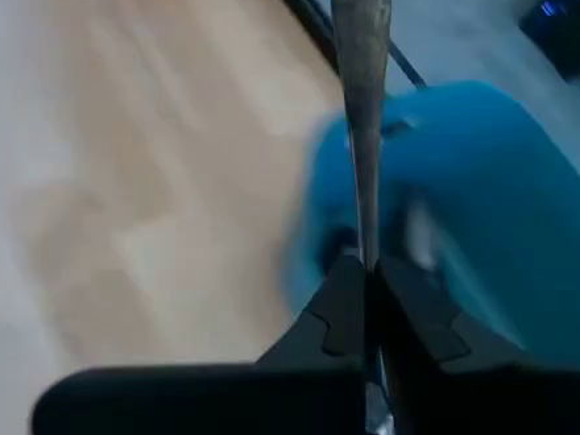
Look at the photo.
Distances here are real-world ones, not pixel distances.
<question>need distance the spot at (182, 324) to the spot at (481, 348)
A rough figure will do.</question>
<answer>23 centimetres</answer>
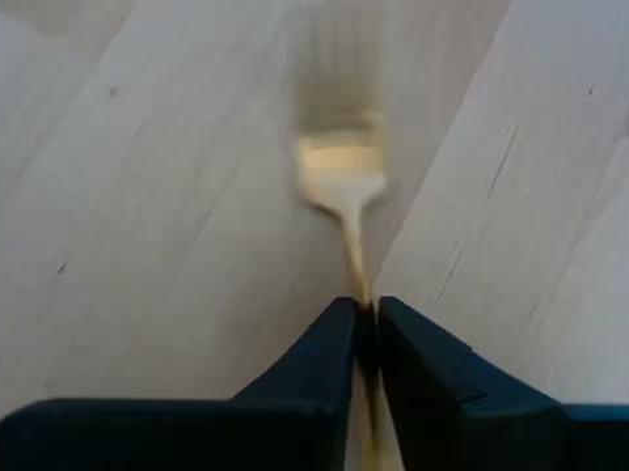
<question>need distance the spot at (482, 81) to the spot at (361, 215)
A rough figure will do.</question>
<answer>5 centimetres</answer>
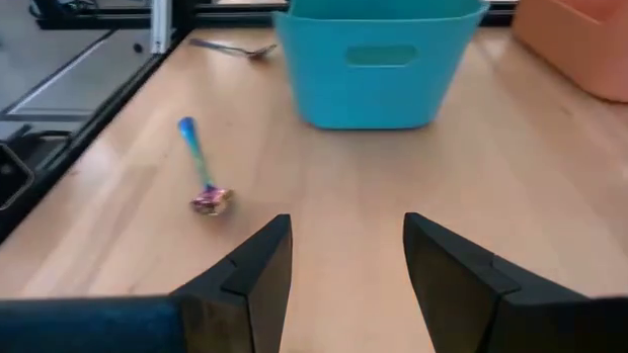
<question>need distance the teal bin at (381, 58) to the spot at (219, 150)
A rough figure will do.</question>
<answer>18 centimetres</answer>
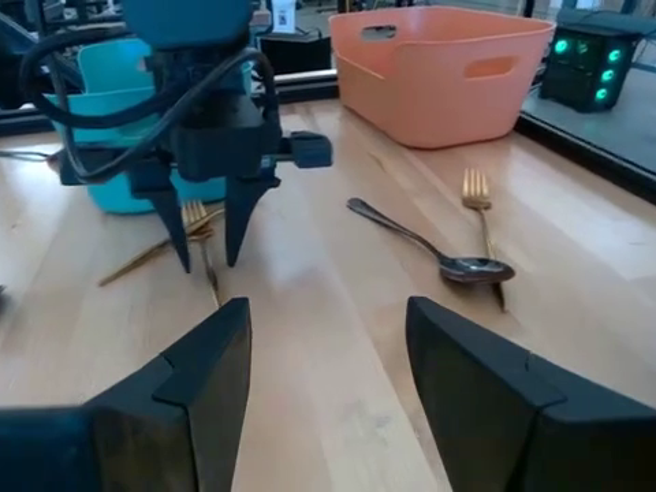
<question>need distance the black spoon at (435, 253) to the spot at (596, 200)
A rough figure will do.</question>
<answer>18 centimetres</answer>
